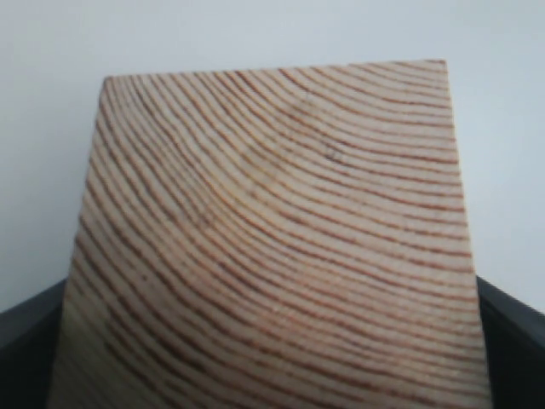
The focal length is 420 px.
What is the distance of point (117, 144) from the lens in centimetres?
9.3

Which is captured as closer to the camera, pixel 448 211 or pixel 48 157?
pixel 448 211

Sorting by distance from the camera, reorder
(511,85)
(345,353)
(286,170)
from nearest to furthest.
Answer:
(345,353) → (286,170) → (511,85)

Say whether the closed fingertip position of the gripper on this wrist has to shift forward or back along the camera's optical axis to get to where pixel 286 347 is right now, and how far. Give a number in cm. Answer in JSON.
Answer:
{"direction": "back", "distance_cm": 4.5}

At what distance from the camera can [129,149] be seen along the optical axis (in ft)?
0.301

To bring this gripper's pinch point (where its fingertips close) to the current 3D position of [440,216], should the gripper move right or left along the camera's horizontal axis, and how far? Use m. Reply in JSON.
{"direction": "right", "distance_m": 0.031}

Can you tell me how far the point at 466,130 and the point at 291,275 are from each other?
12.6 cm

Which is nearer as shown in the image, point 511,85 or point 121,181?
point 121,181

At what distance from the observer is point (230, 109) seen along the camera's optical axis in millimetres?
93

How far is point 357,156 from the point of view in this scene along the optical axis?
0.087 m

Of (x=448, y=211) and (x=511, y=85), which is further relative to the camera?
(x=511, y=85)

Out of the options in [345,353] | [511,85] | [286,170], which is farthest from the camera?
[511,85]

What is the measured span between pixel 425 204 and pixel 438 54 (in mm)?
127

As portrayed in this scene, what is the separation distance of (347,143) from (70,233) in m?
0.134

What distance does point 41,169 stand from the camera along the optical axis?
18.4 centimetres

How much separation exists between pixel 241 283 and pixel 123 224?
2.7 cm

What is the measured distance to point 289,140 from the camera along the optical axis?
0.089m

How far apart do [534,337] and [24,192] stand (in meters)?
0.188

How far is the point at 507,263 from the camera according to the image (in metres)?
0.155

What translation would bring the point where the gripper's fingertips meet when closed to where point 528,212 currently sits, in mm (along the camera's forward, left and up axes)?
(40, -95, 24)

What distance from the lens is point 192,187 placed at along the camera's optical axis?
8.8cm

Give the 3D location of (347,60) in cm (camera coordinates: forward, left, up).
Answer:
(18.8, -3.3, 5.6)

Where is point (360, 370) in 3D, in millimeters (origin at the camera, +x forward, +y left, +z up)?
(60, -13, -26)

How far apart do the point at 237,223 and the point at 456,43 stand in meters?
0.152

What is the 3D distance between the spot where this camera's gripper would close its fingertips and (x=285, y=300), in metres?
0.044

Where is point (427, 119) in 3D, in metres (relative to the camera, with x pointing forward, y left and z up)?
(0.088, -0.032, 0.014)

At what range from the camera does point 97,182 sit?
90 mm
